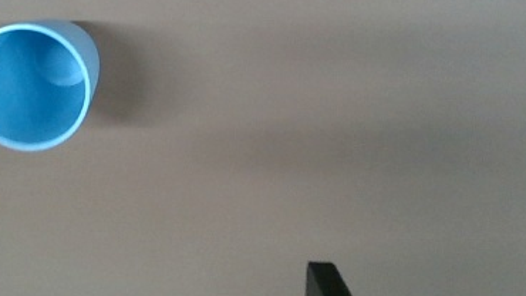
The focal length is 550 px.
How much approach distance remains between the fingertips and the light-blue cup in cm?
Approximately 27.1 cm.

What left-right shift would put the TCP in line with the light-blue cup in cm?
Left by 10.9 cm.

